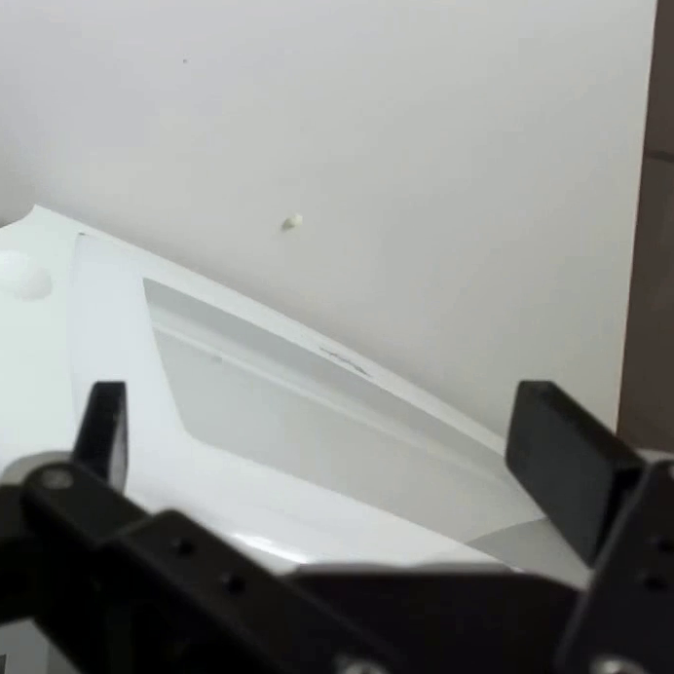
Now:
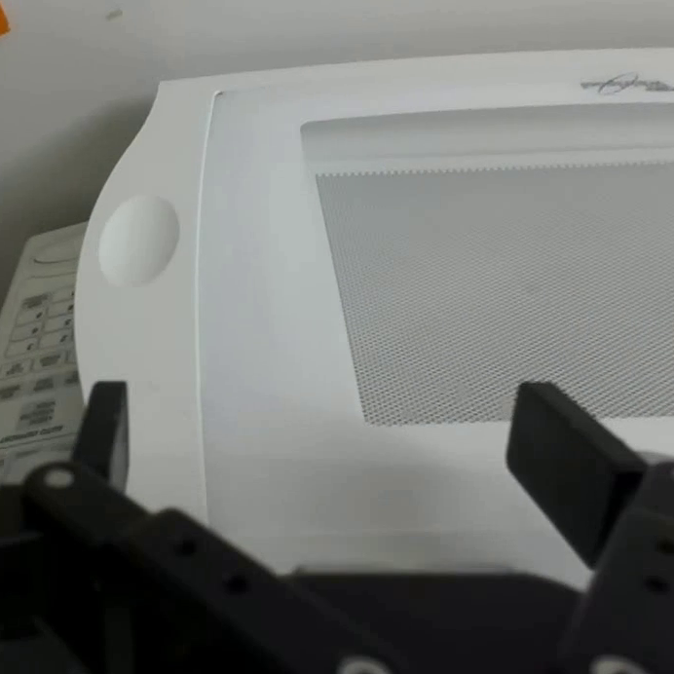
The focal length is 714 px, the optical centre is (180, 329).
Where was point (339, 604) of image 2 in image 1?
on the gripper
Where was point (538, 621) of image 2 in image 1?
on the gripper
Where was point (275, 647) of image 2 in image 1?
on the gripper
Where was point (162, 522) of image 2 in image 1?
on the gripper
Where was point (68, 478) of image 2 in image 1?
on the gripper
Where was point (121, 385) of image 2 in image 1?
on the gripper
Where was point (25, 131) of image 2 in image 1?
out of view
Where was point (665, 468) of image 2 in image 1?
on the gripper
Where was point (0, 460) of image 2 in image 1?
out of view
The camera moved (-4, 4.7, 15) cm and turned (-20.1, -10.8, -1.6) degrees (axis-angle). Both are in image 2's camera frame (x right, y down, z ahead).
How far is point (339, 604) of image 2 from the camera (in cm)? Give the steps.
In image 1: it moves with the camera, so can't triangulate
Depth ≈ 9.0 cm
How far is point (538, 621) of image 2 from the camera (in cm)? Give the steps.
In image 1: it moves with the camera, so can't triangulate
Depth ≈ 8.7 cm
